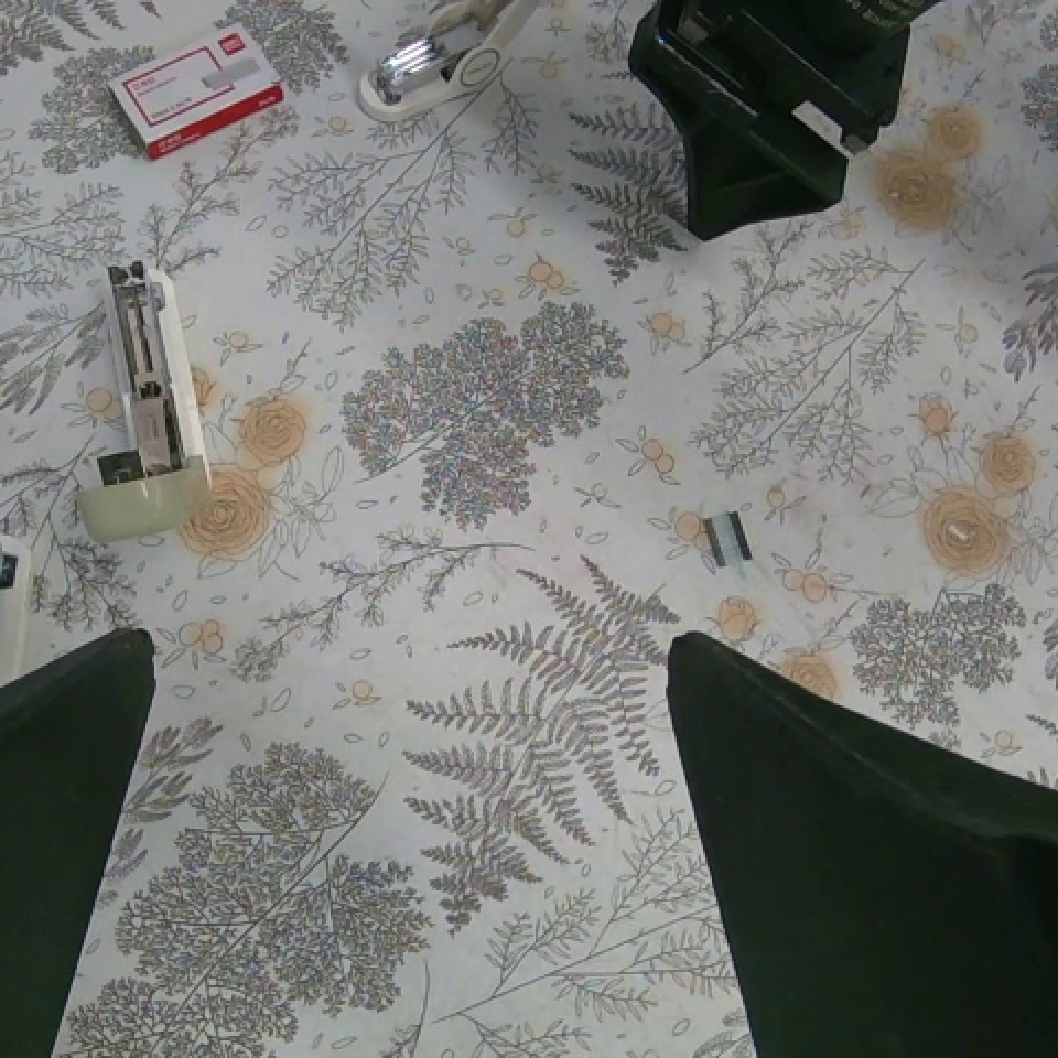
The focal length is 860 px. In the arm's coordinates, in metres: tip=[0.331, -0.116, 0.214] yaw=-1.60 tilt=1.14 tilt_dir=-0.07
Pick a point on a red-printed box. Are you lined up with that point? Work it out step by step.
Red-printed box: pixel (184, 98)
Going straight down, the gripper lands at: (370, 716)
Error right in the picture ≈ -0.090 m
Error up in the picture ≈ 0.267 m
Picture right, in the arm's axes = (cos(yaw), sin(yaw)) = (cos(-1.60), sin(-1.60)) = (-0.029, -1.000)
Picture up, in the arm's axes = (-sin(yaw), cos(yaw)) = (1.000, -0.029)
Move = error right × picture right + error up × picture up = -0.090 × (-0.029, -1.000) + 0.267 × (1.000, -0.029) = (0.270, 0.082) m
Goal = tip + move = (0.331, -0.116) + (0.270, 0.082) = (0.601, -0.034) m
Length of the move = √(0.270² + 0.082²) = 0.282 m
Lined up (within 0.02 m)? 0.282 ≥ 0.02, so no
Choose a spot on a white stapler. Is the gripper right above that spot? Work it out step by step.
White stapler: pixel (153, 490)
Going straight down, the gripper lands at: (370, 716)
Error right in the picture ≈ -0.076 m
Error up in the picture ≈ 0.069 m
Picture right, in the arm's axes = (cos(yaw), sin(yaw)) = (cos(-1.60), sin(-1.60)) = (-0.029, -1.000)
Picture up, in the arm's axes = (-sin(yaw), cos(yaw)) = (1.000, -0.029)
Move = error right × picture right + error up × picture up = -0.076 × (-0.029, -1.000) + 0.069 × (1.000, -0.029) = (0.071, 0.074) m
Goal = tip + move = (0.331, -0.116) + (0.071, 0.074) = (0.402, -0.042) m
Length of the move = √(0.071² + 0.074²) = 0.103 m
Lined up (within 0.02 m)? 0.103 ≥ 0.02, so no
